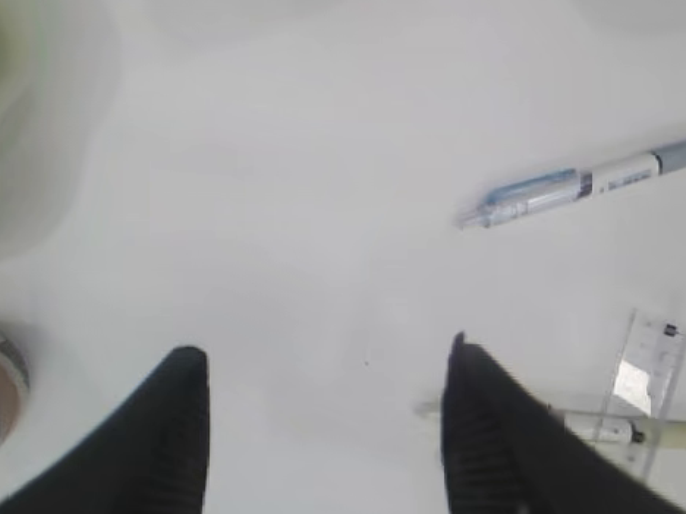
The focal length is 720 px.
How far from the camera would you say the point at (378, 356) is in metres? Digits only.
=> 0.321
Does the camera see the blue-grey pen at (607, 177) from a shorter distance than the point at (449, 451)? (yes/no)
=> No.
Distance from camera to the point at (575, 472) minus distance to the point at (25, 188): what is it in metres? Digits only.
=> -0.212
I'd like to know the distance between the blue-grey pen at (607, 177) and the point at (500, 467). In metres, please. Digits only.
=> 0.257
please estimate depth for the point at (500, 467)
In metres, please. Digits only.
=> 0.093
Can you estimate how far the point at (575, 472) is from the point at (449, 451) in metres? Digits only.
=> 0.037
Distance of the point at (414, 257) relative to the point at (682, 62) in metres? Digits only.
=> 0.153
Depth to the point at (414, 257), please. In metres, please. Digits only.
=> 0.321
